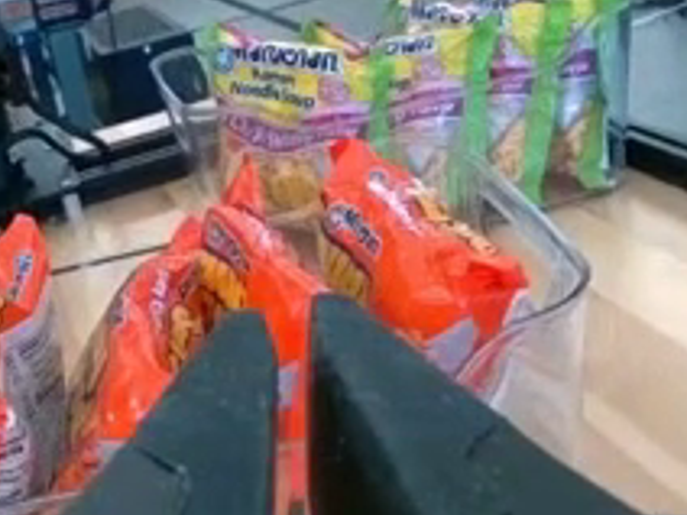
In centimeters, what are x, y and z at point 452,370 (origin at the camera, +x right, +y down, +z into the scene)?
(3.0, 3.2, 31.9)

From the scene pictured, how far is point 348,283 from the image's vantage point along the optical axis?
1.185 feet

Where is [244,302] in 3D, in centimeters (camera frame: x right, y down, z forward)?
(-3.3, 1.4, 33.7)

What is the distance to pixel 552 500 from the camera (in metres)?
0.07

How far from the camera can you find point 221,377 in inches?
3.46

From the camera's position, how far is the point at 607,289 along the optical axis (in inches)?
20.16

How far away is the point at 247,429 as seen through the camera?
3.06 inches

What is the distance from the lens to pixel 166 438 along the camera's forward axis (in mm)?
75

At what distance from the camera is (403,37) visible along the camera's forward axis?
1.905 ft

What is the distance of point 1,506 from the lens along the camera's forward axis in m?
0.31

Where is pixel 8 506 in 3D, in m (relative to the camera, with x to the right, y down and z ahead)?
(-0.100, 0.074, 0.304)

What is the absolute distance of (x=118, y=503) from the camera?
0.215 ft
